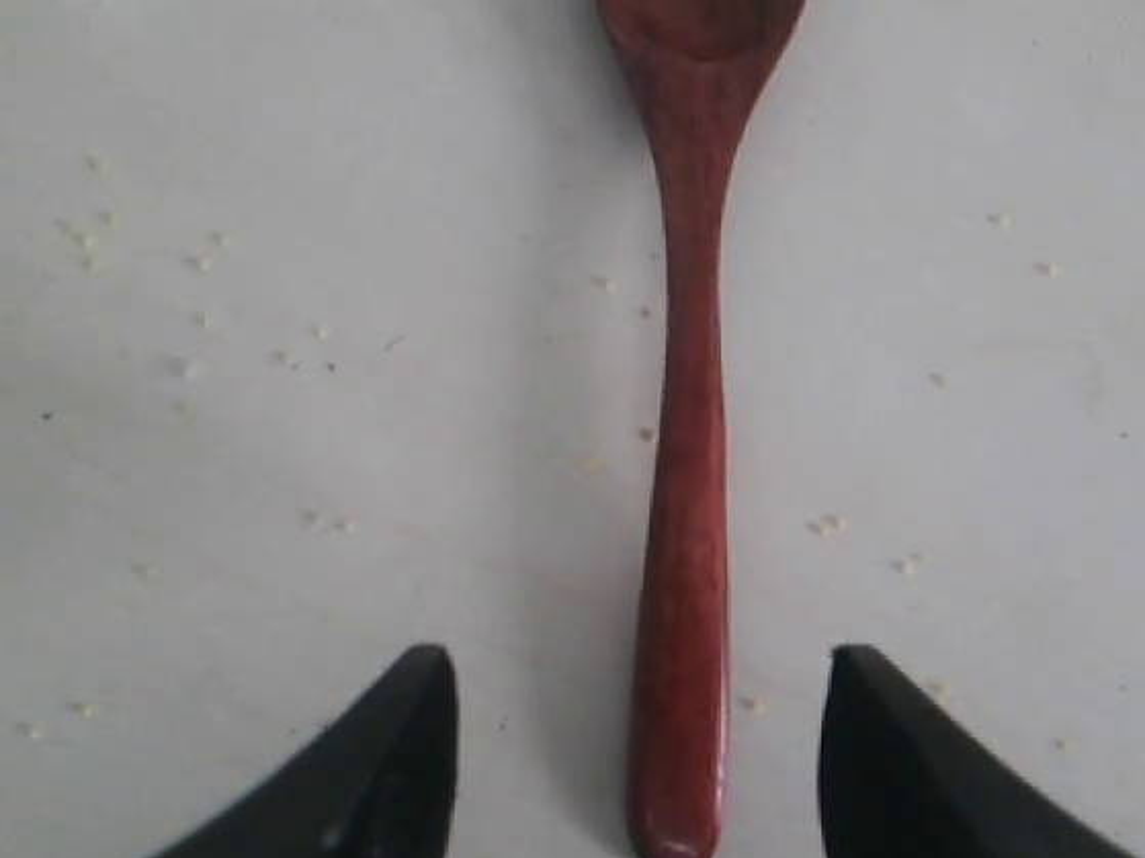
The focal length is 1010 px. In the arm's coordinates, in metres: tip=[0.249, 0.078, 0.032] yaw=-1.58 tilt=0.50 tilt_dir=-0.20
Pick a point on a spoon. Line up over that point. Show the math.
Spoon: pixel (699, 60)
Spot straight below the gripper: (612, 680)
Gap right in the picture ≈ 0.012 m
Gap up in the picture ≈ 0.106 m
Picture right, in the arm's axes = (cos(yaw), sin(yaw)) = (cos(-1.58), sin(-1.58)) = (-0.009, -1.000)
Picture up, in the arm's axes = (-sin(yaw), cos(yaw)) = (1.000, -0.009)
Move = gap right * picture right + gap up * picture up = 0.012 * (-0.009, -1.000) + 0.106 * (1.000, -0.009) = (0.106, -0.013) m
Target = tip + move = (0.249, 0.078) + (0.106, -0.013) = (0.355, 0.065) m
Length of the move = sqrt(0.106^2 + (-0.013)^2) = 0.107 m
Lined up to begin with (within 0.02 m)? 0.107 >= 0.02, so no
